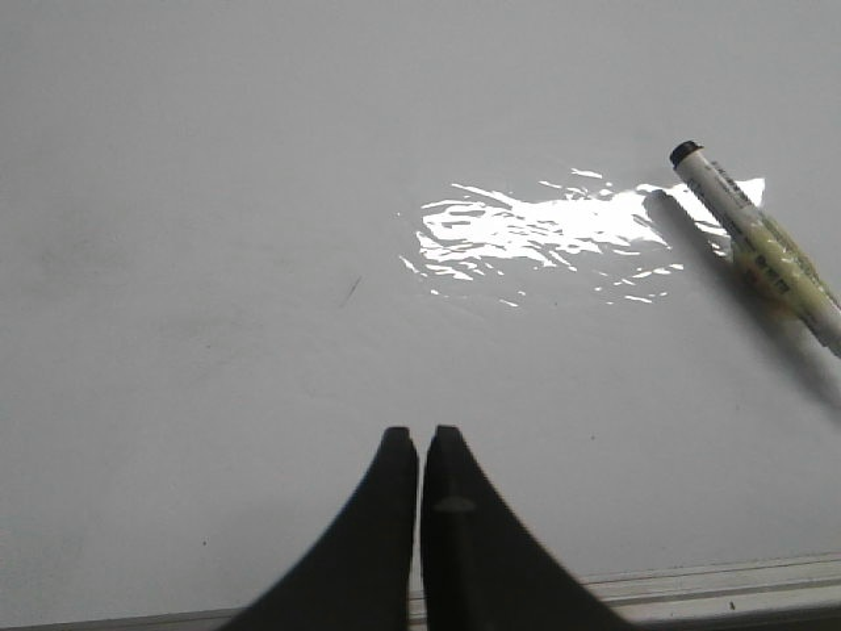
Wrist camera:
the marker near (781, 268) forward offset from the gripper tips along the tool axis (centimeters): 15.9
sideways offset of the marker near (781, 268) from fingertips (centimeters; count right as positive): 15.2
